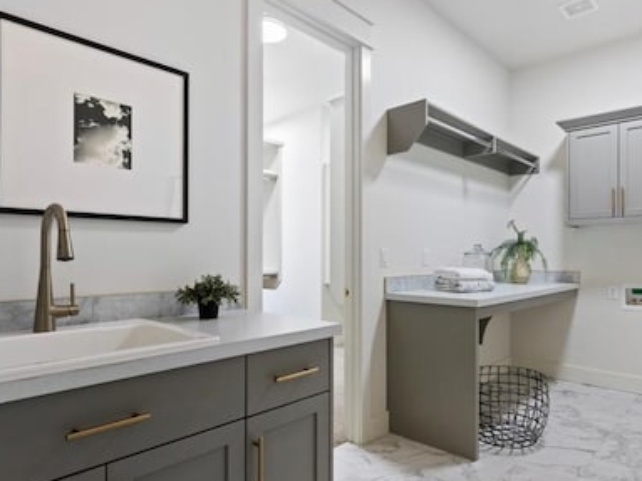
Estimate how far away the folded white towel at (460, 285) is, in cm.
285.2
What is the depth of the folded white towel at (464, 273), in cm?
285.0
